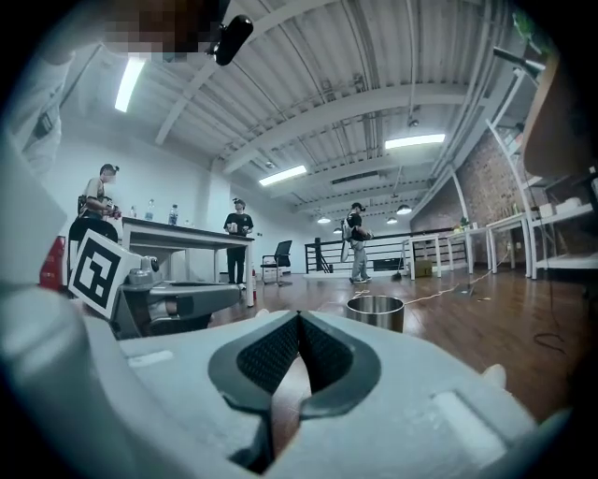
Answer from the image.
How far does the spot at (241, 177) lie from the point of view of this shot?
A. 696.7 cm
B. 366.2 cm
B
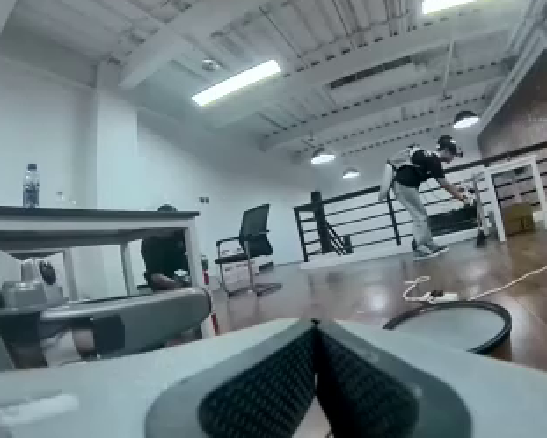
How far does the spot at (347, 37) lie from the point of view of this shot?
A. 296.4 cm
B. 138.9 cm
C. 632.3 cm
A
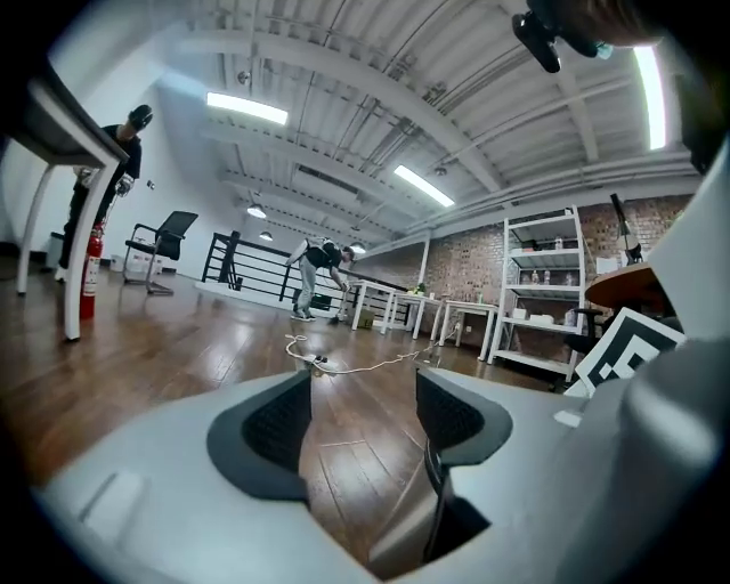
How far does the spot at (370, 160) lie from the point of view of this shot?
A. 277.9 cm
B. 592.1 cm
A
